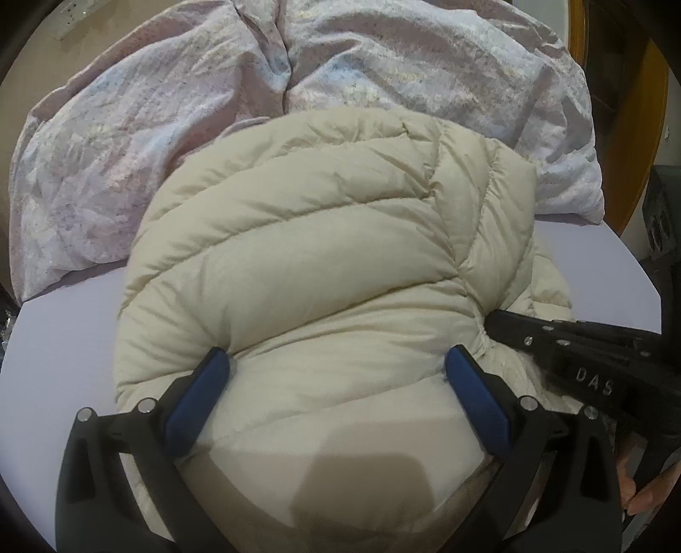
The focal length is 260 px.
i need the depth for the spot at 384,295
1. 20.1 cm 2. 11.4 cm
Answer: 2.
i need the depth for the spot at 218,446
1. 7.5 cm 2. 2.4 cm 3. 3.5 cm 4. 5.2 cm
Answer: 1.
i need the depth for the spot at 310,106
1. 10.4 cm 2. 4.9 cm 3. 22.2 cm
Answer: 3.
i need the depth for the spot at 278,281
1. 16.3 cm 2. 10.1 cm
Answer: 2.
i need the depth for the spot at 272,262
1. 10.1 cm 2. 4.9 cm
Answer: 1.
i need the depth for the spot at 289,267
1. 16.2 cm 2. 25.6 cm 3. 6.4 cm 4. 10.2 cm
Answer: 4.
